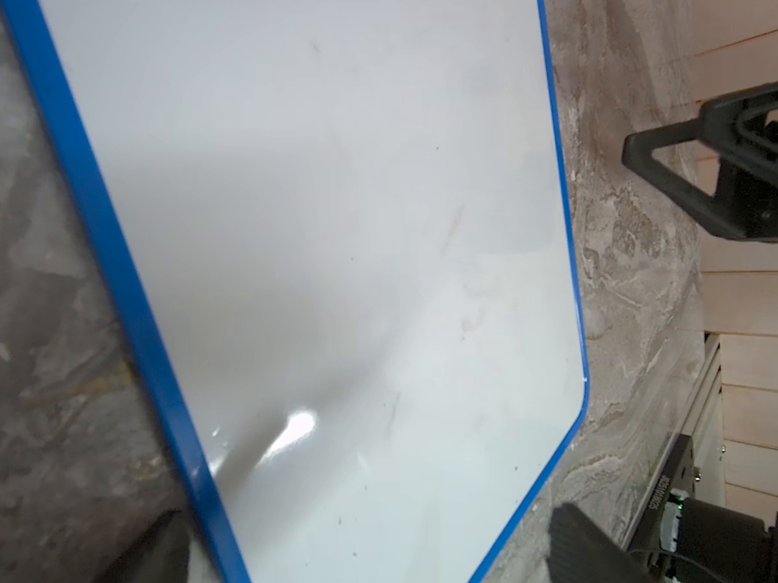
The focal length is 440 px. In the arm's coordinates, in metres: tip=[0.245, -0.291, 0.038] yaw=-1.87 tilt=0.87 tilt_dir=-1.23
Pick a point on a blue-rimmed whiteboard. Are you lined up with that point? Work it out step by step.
Blue-rimmed whiteboard: pixel (282, 45)
Going straight down, the gripper lands at: (292, 479)
Gap right in the image ~ -0.005 m
Gap up in the image ~ 0.106 m
Image right, in the arm's axes = (cos(yaw), sin(yaw)) = (cos(-1.87), sin(-1.87)) = (-0.295, -0.956)
Image up, in the arm's axes = (-sin(yaw), cos(yaw)) = (0.956, -0.295)
Move = gap right * image right + gap up * image up = -0.005 * (-0.295, -0.956) + 0.106 * (0.956, -0.295) = (0.103, -0.026) m
New position = tip + move = (0.245, -0.291) + (0.103, -0.026) = (0.348, -0.317) m
Distance to move = sqrt(0.103**2 + (-0.026)**2) = 0.106 m
Lined up (within 0.02 m)? 0.106 >= 0.02, so no
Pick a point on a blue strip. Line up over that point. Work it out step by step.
Blue strip: pixel (87, 180)
Going straight down, the gripper lands at: (292, 479)
Gap right in the image ~ -0.047 m
Gap up in the image ~ 0.068 m
Image right, in the arm's axes = (cos(yaw), sin(yaw)) = (cos(-1.87), sin(-1.87)) = (-0.295, -0.956)
Image up, in the arm's axes = (-sin(yaw), cos(yaw)) = (0.956, -0.295)
Move = gap right * image right + gap up * image up = -0.047 * (-0.295, -0.956) + 0.068 * (0.956, -0.295) = (0.079, 0.025) m
New position = tip + move = (0.245, -0.291) + (0.079, 0.025) = (0.324, -0.266) m
Distance to move = sqrt(0.079**2 + 0.025**2) = 0.083 m
Lined up before moving (within 0.02 m)? 0.083 >= 0.02, so no
